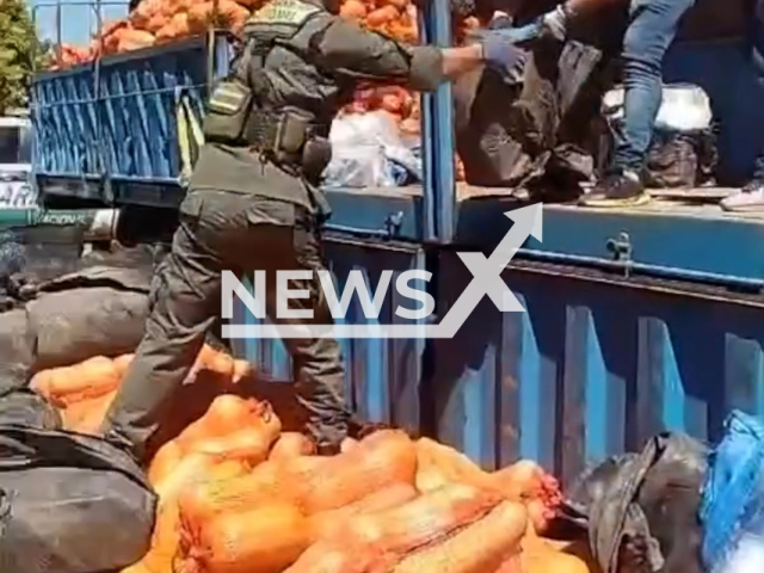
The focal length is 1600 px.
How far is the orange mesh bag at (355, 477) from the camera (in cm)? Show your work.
Opposite edges: (295, 491), (415, 450)
Physical size ≈ 36.7 cm
Size in pixels = √((415 - 295)² + (491 - 450)²) = 127 px
Distance from the camera = focal length × physical size / size in pixels = 1600 × 36.7 / 127 = 462.4 cm
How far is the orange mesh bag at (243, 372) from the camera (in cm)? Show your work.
Opposite edges: (236, 359), (236, 383)
Physical size ≈ 10.1 cm
Size in pixels = 383 - 359 = 24 px
Distance from the camera = focal length × physical size / size in pixels = 1600 × 10.1 / 24 = 673.3 cm
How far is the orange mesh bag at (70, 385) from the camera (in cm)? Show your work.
Opposite edges: (35, 392), (119, 371)
Physical size ≈ 35.1 cm
Size in pixels = √((119 - 35)² + (392 - 371)²) = 87 px
Distance from the camera = focal length × physical size / size in pixels = 1600 × 35.1 / 87 = 645.5 cm
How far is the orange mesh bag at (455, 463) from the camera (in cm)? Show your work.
Opposite edges: (415, 474), (489, 474)
Physical size ≈ 23.7 cm
Size in pixels = 489 - 415 = 74 px
Distance from the camera = focal length × physical size / size in pixels = 1600 × 23.7 / 74 = 512.4 cm
